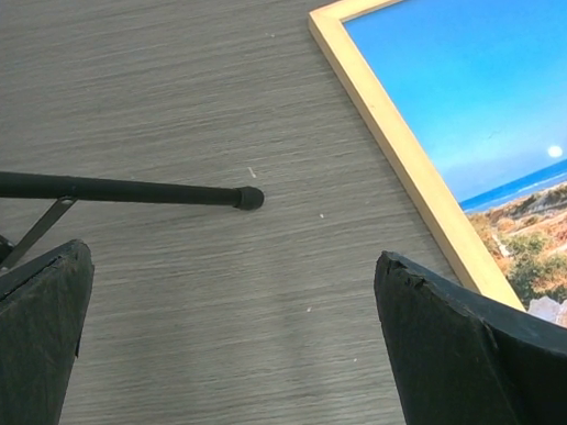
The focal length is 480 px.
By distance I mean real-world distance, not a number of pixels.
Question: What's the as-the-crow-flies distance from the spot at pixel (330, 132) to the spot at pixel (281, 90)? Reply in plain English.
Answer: The 3D distance between the spot at pixel (330, 132) and the spot at pixel (281, 90) comes to 60 mm.

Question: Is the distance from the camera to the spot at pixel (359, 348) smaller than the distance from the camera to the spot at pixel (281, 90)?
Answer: Yes

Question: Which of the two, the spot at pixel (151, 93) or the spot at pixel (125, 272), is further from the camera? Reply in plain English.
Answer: Ranking the spot at pixel (151, 93) and the spot at pixel (125, 272) by depth, the farther comes out as the spot at pixel (151, 93).

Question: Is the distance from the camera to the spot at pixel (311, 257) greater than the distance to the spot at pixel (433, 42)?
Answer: No

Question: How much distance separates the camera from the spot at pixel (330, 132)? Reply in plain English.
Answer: The photo places the spot at pixel (330, 132) at a depth of 400 mm.

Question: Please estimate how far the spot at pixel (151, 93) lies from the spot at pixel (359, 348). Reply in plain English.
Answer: The real-world distance between the spot at pixel (151, 93) and the spot at pixel (359, 348) is approximately 280 mm.

